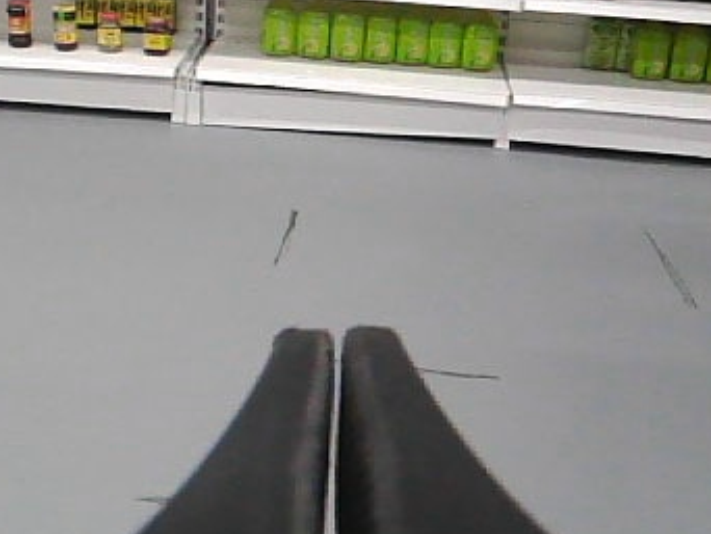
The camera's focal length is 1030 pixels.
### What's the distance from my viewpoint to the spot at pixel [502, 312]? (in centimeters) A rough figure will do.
210 centimeters

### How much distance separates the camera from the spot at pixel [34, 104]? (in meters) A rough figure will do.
2.96 meters

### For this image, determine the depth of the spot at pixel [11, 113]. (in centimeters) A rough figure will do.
291 centimeters

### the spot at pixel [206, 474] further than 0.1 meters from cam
No

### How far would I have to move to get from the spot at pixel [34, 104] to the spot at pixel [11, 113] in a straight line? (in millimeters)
76 millimeters

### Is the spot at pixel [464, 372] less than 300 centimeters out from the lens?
Yes

